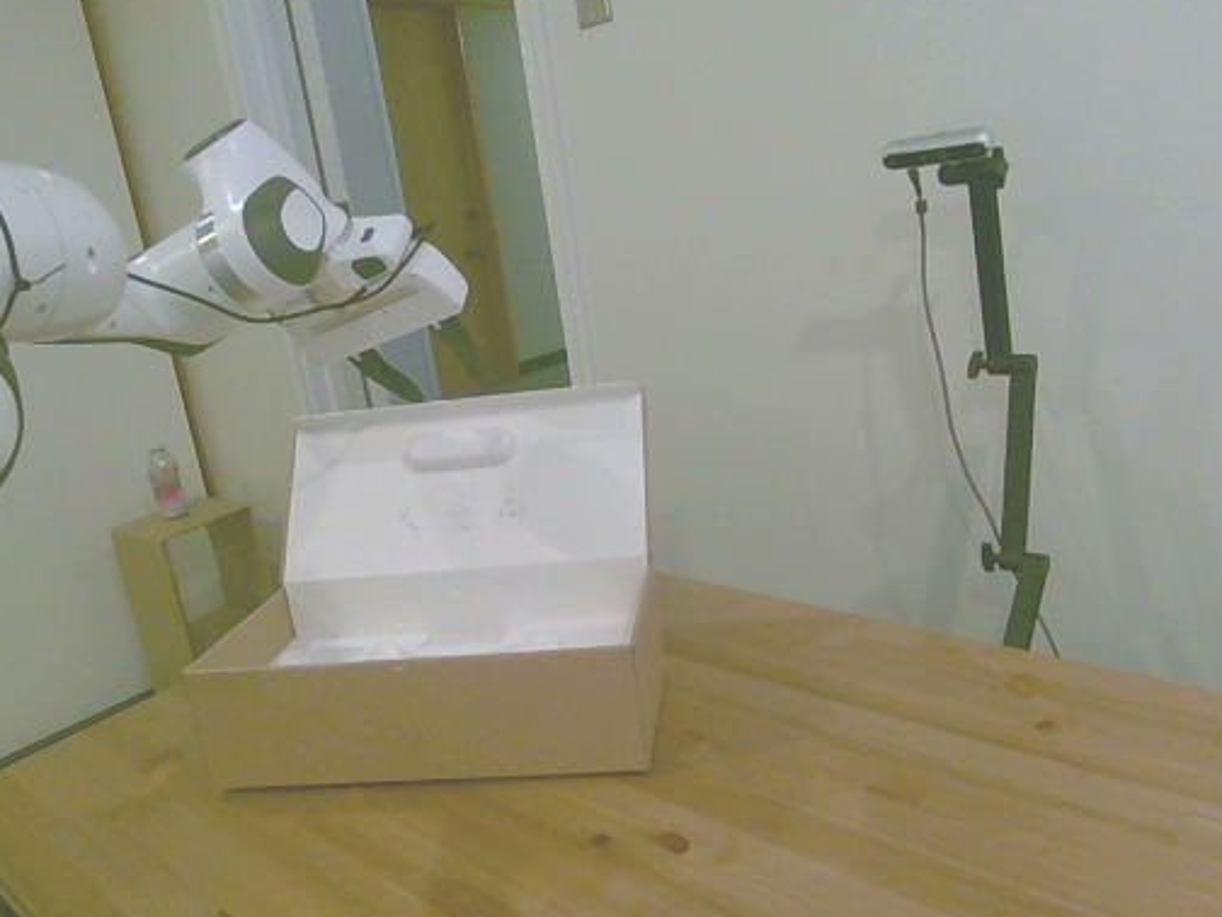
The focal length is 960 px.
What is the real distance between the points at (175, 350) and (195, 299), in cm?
6.3
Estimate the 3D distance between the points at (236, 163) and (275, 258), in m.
0.101
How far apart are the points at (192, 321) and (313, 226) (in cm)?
13.0
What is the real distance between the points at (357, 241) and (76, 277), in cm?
34.8
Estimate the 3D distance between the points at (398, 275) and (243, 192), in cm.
16.0
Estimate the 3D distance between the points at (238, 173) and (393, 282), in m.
0.171
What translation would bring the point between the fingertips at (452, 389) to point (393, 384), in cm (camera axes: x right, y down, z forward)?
-6.1, -0.5, -1.2
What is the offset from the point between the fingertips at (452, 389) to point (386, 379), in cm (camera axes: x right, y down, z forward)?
-6.8, -1.0, -1.7
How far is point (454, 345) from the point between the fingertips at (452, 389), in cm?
7.9
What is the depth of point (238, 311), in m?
0.817
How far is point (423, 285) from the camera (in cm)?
92.7
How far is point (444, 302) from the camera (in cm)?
94.2
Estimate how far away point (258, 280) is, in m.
0.792
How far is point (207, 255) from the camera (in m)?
0.786
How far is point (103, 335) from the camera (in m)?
0.743
